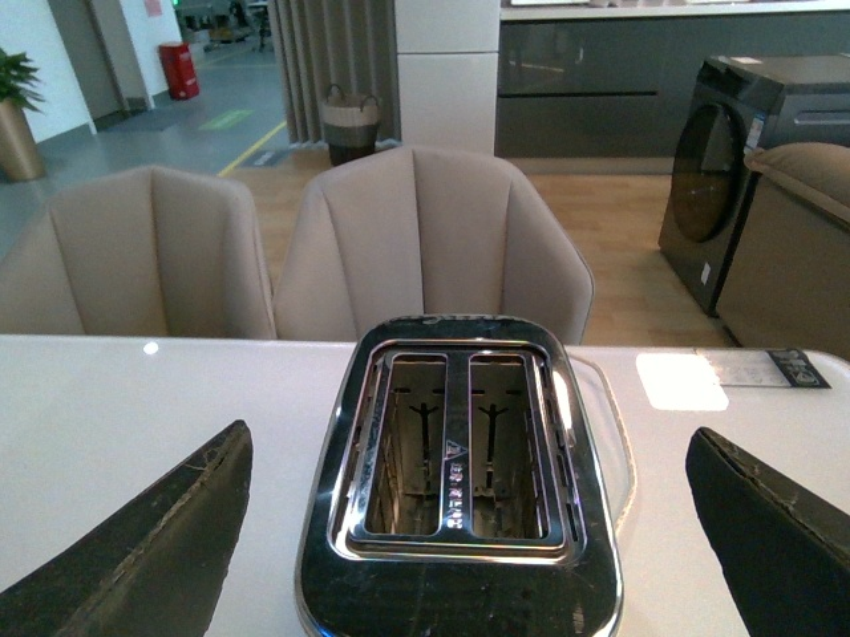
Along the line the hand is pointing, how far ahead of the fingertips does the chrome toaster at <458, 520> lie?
Around 98mm
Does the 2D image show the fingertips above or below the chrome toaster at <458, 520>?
Above
